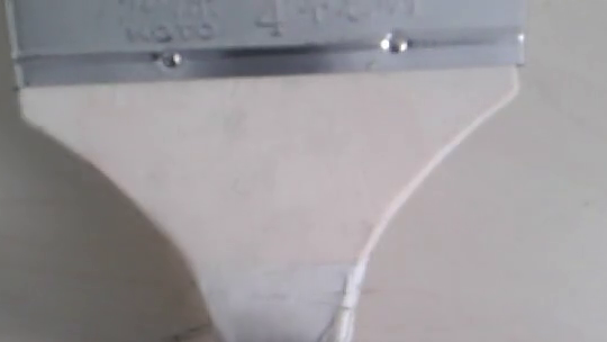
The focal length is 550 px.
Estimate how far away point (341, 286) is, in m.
0.106
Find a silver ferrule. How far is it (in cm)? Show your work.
Pixel: (270, 46)
Endpoints: (11, 43), (523, 43)
Size in the image = 523 - 11 = 512 px
True size ≈ 9.0 cm
Distance from the camera = focal length × true size / size in the image = 550 × 9.0 / 512 = 9.7 cm
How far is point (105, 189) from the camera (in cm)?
13.8
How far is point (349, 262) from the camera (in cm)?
10.5
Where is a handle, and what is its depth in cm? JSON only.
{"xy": [280, 282], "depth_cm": 10.5}
